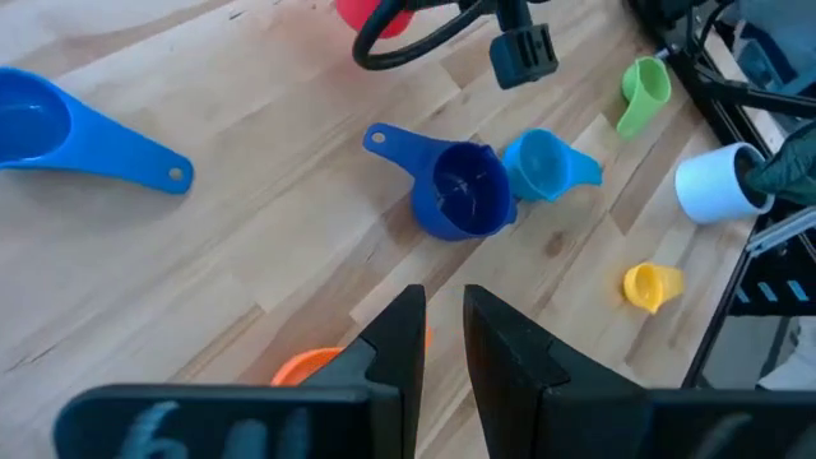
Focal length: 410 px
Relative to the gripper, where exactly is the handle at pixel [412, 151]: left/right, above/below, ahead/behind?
0in to the left / 0in up / 10in forward.
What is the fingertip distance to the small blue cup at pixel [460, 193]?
Approximately 12in.
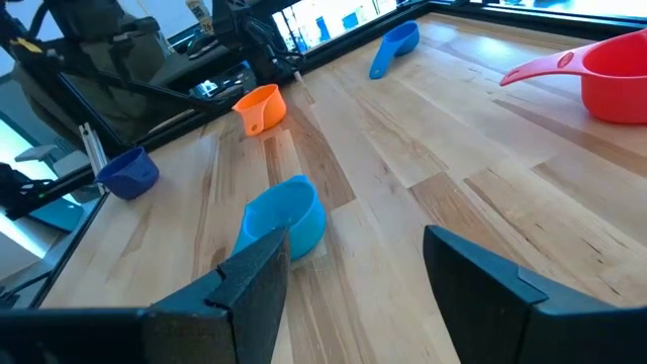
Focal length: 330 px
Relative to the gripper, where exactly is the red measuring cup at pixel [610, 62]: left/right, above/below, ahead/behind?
9in to the right / 2in up / 8in forward.
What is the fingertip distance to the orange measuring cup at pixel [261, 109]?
Approximately 16in.
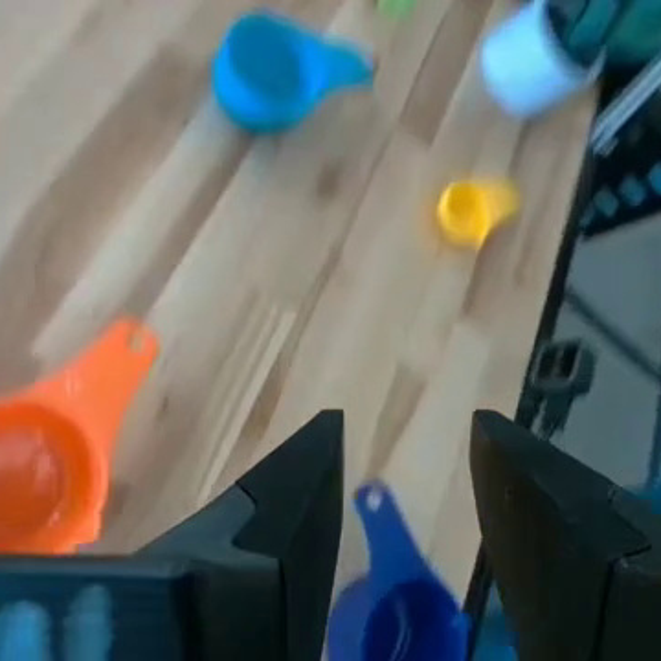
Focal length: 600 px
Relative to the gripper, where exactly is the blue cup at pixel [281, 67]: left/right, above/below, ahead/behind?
3in to the left / 4in up / 15in forward.
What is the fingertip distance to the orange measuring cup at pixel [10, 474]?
Approximately 11in.
